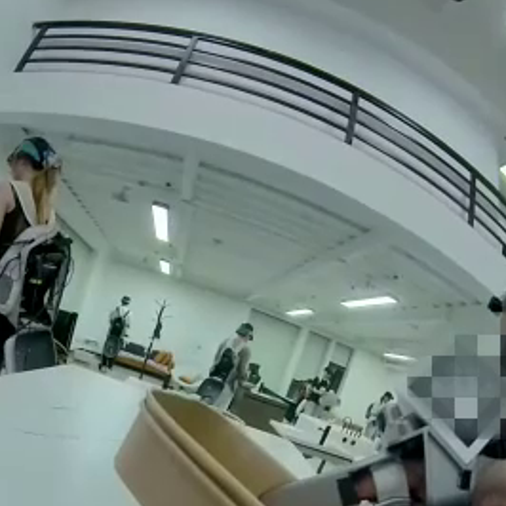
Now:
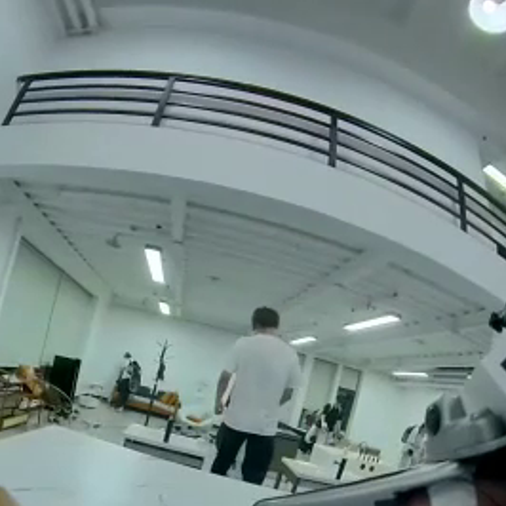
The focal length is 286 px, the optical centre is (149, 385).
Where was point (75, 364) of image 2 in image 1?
[72, 317]
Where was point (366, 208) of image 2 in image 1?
[376, 189]
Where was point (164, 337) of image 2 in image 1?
[163, 296]
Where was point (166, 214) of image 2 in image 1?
[177, 172]
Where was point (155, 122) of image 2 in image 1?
[174, 80]
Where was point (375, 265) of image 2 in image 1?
[380, 246]
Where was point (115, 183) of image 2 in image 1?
[128, 137]
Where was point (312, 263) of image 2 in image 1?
[318, 236]
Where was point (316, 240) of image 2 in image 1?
[324, 214]
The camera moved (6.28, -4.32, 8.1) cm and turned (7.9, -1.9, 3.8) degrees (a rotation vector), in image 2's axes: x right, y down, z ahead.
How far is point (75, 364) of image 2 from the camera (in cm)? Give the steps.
In image 1: (72, 317)
Lens distortion: small
Without the rotation = (72, 317) rotated by (-7.9, 1.9, -3.8) degrees = (81, 363)
Disparity in x = 81 - 75 = 6 px, too small to triangulate
Estimated depth ≈ 485.7 cm
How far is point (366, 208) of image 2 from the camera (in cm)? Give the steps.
In image 1: (376, 189)
Lens distortion: too large to triangulate
Estimated depth ≈ 168.2 cm
